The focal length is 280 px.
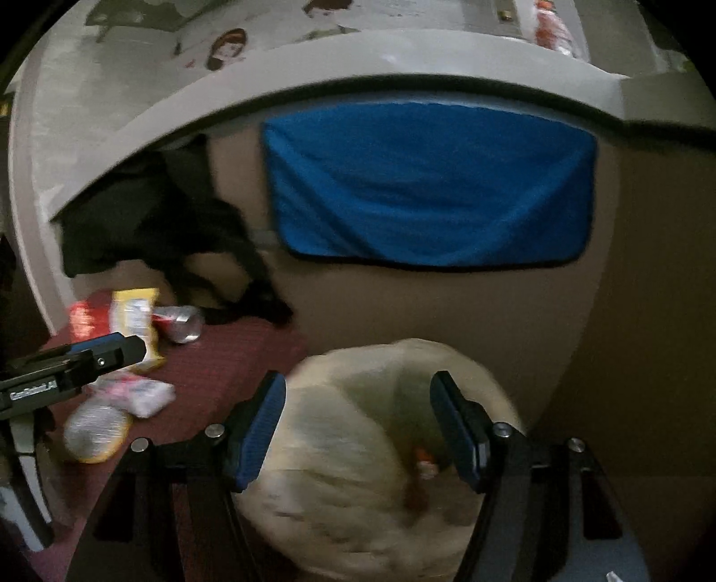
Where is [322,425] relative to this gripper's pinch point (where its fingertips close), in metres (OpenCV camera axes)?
(-0.030, 0.067, 0.086)

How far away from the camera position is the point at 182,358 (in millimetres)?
304

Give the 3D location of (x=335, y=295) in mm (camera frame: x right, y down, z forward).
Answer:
(-26, -9, 339)

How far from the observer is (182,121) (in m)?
0.234

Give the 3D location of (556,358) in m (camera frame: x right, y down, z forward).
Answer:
(0.289, 0.079, 0.315)

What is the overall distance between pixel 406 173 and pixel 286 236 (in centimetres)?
14.8

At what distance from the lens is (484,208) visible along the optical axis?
0.239 m

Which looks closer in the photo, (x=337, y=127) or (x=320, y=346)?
(x=337, y=127)

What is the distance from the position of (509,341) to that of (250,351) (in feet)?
1.083

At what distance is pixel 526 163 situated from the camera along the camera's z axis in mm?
204

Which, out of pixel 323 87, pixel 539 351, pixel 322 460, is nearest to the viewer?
pixel 322 460

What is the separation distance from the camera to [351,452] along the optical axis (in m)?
0.199

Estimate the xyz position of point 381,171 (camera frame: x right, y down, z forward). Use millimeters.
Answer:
(23, -128, 245)

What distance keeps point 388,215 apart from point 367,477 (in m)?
0.240

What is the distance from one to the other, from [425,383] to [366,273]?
139 mm

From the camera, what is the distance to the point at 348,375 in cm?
28.2

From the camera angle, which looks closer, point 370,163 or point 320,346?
point 370,163

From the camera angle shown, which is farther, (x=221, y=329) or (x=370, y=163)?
(x=221, y=329)

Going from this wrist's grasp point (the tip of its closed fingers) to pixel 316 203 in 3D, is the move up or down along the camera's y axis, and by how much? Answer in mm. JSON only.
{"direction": "up", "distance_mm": 141}

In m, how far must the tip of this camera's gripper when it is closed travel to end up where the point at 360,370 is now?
0.159

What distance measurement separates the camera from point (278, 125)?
9.41 inches

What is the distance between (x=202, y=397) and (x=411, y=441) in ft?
0.747

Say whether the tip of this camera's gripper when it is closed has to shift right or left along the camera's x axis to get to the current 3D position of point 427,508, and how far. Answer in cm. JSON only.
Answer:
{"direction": "right", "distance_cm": 4.7}

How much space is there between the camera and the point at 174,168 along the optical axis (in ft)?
0.766

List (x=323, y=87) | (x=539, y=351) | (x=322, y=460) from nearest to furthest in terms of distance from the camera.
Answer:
(x=322, y=460)
(x=323, y=87)
(x=539, y=351)

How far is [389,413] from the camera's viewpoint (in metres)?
0.298

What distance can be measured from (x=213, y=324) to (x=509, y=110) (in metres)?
0.460
